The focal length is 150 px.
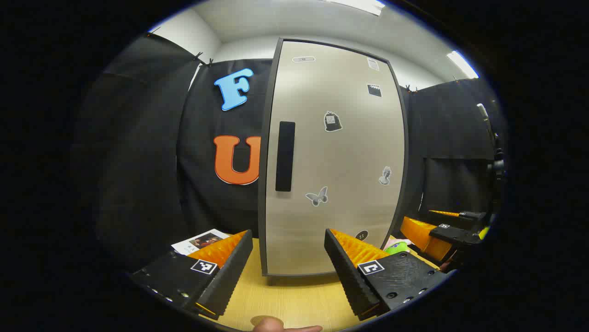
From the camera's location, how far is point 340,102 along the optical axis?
292 millimetres

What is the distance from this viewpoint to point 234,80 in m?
0.736

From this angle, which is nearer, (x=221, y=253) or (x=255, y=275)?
(x=221, y=253)

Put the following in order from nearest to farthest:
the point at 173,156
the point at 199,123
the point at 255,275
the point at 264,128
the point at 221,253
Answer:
the point at 221,253
the point at 264,128
the point at 255,275
the point at 173,156
the point at 199,123

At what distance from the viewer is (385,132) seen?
0.301 meters

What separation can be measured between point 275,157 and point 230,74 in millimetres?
888

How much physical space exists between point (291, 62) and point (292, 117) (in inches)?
7.15

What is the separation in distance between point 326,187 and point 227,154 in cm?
61.4

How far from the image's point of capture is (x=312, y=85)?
28.7 cm

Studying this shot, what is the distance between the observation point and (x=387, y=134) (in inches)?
11.88

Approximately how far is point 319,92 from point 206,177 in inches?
28.86

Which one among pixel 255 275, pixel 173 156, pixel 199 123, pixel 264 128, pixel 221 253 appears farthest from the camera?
pixel 199 123

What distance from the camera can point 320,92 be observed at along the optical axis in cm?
28.9

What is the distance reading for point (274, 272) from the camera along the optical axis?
0.316 meters

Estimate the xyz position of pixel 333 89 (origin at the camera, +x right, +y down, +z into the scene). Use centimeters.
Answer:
(9.5, -20.5, 29.0)

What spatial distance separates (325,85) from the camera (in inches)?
11.35

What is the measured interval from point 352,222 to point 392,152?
0.721 feet

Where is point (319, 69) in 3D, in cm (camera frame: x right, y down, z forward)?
(6.6, -27.2, 28.5)

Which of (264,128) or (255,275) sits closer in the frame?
(264,128)

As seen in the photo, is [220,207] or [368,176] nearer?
[368,176]

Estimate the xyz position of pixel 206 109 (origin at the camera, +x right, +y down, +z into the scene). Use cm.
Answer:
(-51.6, -39.0, 71.7)

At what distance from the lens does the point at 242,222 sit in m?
0.724

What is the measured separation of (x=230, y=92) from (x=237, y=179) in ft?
1.967
